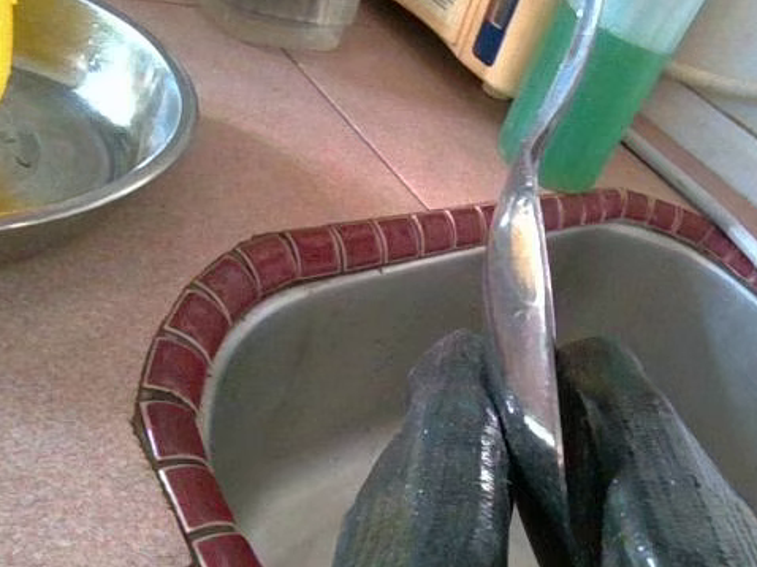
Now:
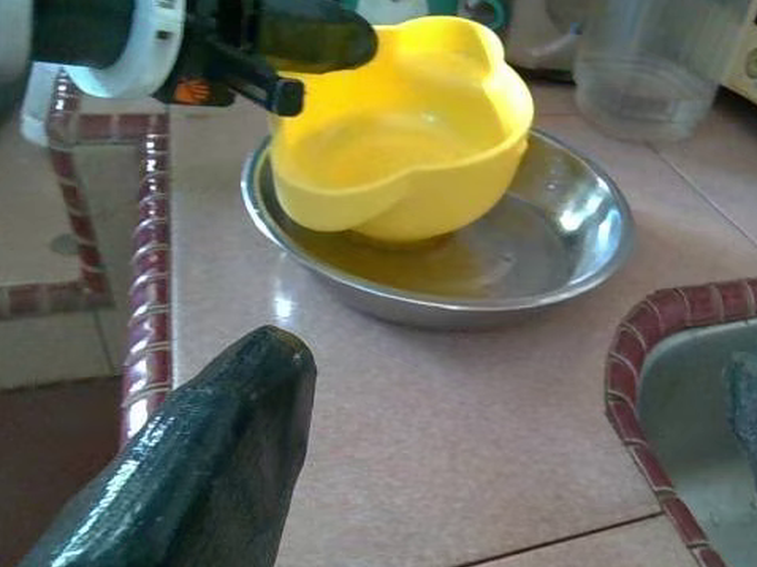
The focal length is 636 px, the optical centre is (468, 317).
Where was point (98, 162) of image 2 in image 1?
out of view
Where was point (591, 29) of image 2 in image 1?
out of view
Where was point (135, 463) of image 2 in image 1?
on the gripper
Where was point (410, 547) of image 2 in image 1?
out of view
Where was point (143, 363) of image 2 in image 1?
out of view
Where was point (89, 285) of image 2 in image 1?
out of view
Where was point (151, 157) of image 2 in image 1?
out of view
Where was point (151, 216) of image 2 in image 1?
out of view
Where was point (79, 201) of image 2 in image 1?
out of view
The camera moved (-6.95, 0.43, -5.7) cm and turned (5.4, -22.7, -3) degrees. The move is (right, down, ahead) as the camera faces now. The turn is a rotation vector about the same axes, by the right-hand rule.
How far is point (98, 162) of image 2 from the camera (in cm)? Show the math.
Same point in image 1: out of view, so can't triangulate
Depth ≈ 34.0 cm
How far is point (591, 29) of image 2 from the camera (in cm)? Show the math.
Same point in image 1: out of view, so can't triangulate
Depth ≈ 41.3 cm
